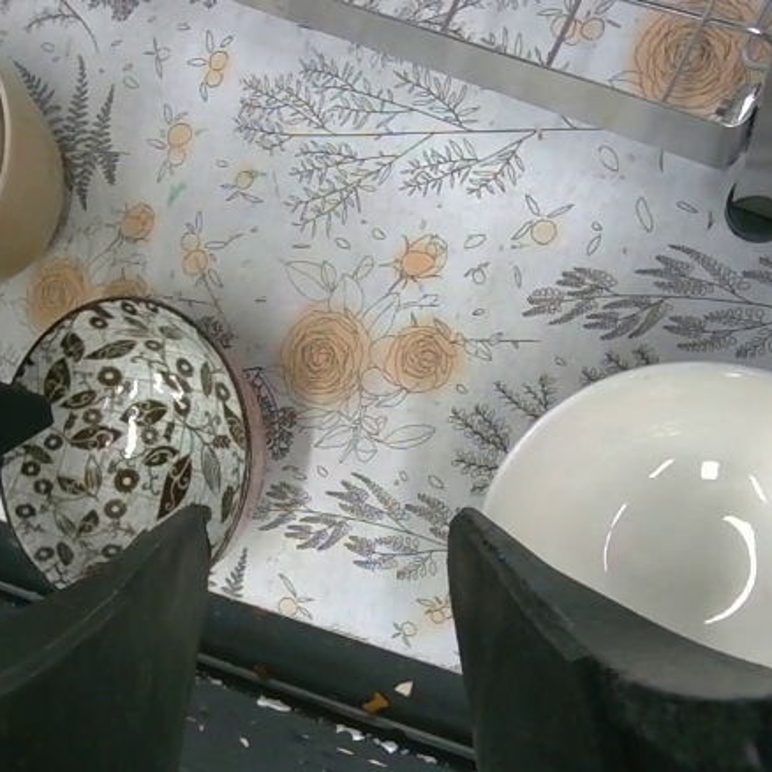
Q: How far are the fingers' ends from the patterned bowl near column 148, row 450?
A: about 16.4 centimeters
